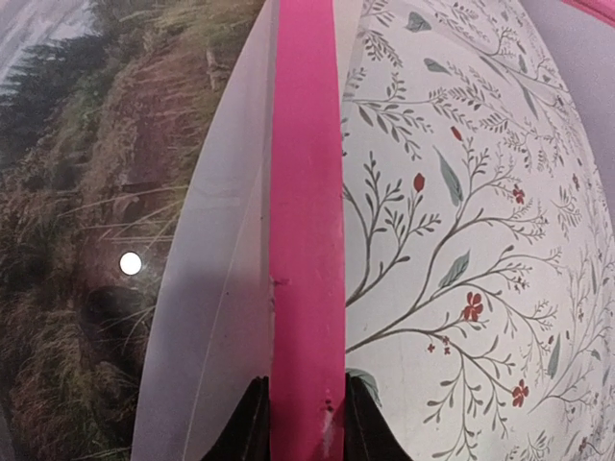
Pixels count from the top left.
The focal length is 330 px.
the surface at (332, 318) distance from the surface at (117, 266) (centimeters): 7
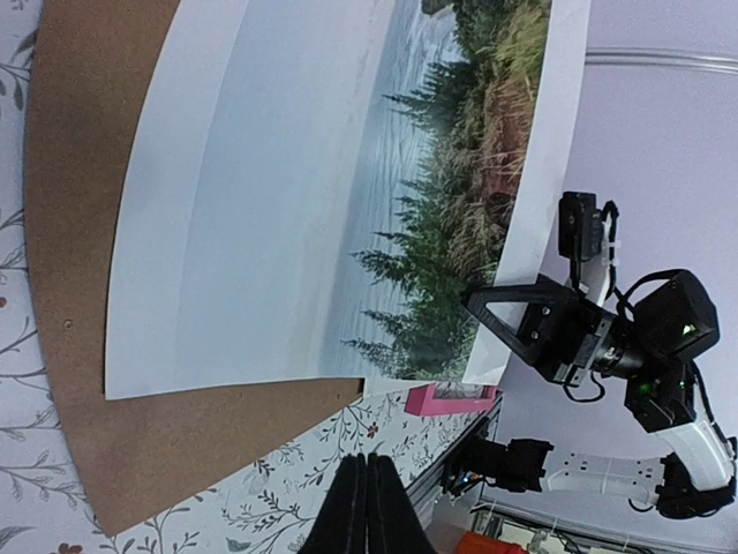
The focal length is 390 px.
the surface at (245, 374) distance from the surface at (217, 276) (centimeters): 6
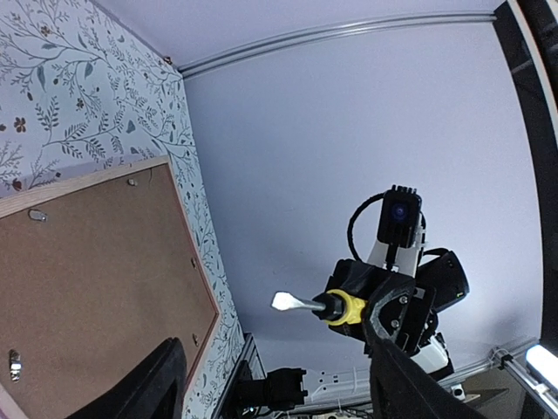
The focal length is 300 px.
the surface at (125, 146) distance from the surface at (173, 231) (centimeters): 16
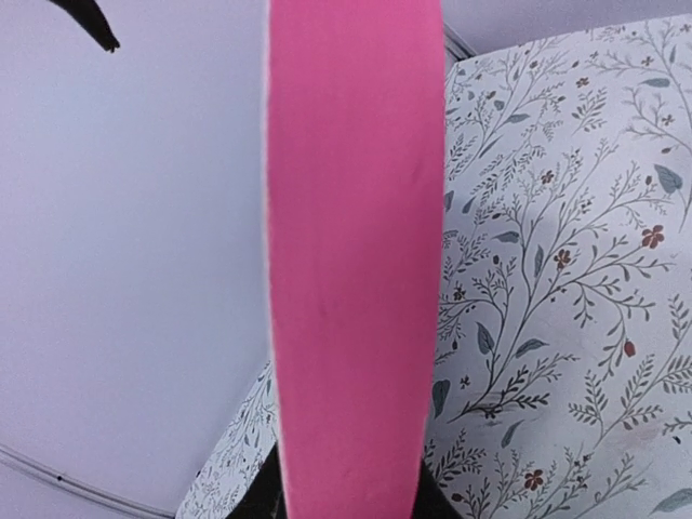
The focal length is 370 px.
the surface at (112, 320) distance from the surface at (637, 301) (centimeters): 68
